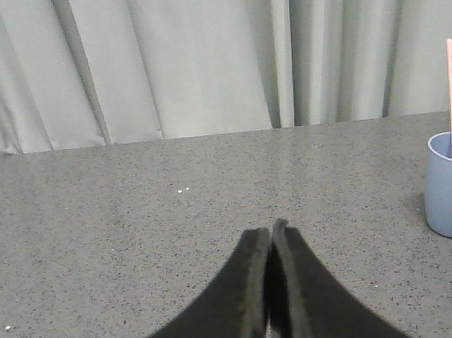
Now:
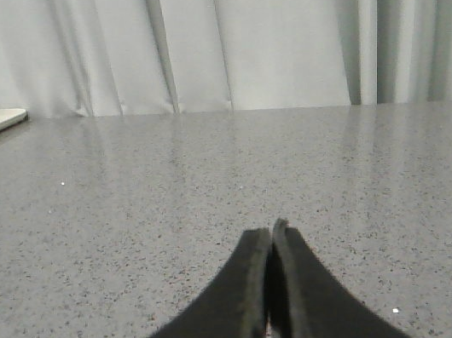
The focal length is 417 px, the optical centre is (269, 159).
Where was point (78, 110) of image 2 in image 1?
[6, 148]
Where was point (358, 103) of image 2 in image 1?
[279, 126]
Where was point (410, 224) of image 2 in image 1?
hidden
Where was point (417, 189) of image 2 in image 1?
[326, 242]
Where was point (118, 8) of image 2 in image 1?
[39, 51]
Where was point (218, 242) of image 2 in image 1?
hidden
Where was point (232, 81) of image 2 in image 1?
[161, 110]
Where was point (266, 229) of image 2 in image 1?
on the gripper
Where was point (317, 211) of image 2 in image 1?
hidden
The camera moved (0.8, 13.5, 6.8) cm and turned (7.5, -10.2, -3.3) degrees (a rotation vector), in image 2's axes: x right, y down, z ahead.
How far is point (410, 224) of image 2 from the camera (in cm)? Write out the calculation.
In image 1: hidden, so can't triangulate
Depth by eye ≈ 31.8 cm
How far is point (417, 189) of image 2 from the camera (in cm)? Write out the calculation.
In image 1: (326, 242)
Lens distortion: small
Corrected for the turn = (326, 242) rotated by (-7.5, 10.2, 3.3) degrees = (401, 311)
Parallax in y = 311 − 189 = 122 px
Pixels from centre = 311 − 159 = 152 px
Depth = (focal length × move down − pixels from centre × move ahead) / parallax = (417 × 13.5 − 152 × 6.8) / 122 = (5629.5 − 1033.6) / 122 = 4595.9 / 122 = 37.7 cm
